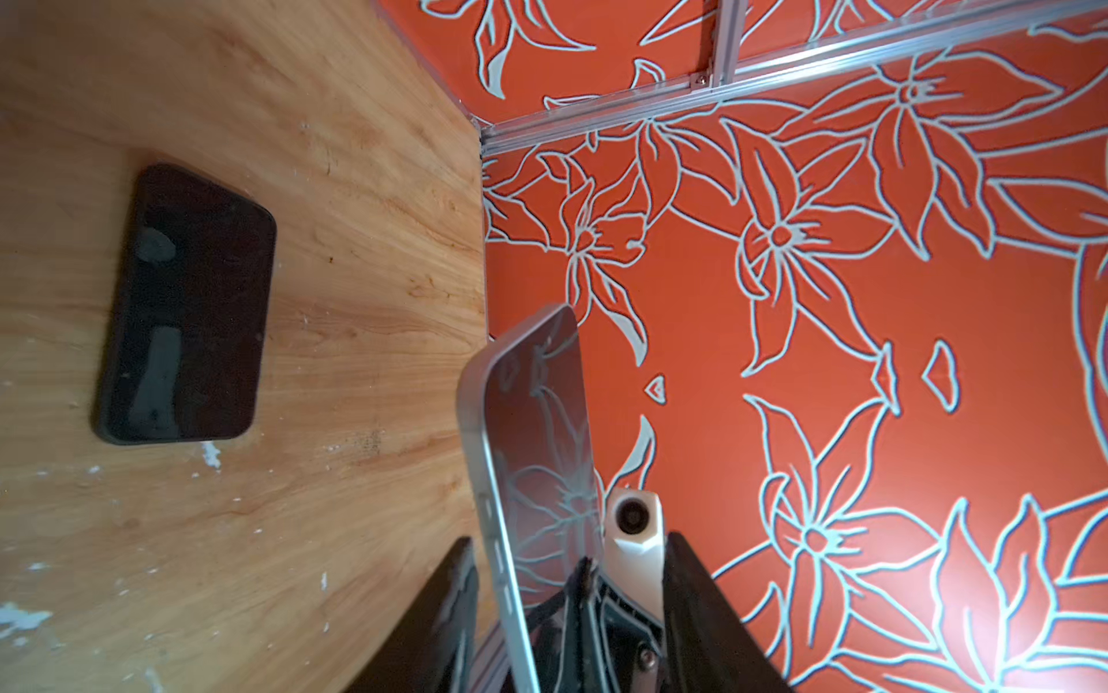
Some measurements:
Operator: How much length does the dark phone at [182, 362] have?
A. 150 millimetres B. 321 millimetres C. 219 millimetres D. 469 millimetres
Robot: A.
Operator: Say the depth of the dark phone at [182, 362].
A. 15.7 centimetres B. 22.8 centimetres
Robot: B.
